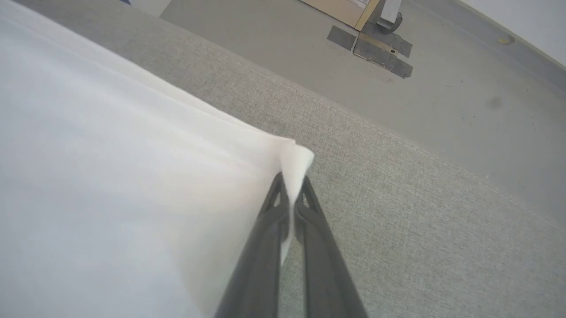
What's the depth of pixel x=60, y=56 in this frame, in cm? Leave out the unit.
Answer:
13.9
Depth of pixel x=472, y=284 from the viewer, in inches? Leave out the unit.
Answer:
5.5
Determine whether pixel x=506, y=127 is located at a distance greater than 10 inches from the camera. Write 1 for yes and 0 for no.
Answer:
1
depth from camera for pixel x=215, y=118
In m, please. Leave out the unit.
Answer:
0.135
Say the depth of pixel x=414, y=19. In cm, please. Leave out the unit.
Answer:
61.9
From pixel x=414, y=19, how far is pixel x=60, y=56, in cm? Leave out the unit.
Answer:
79.3
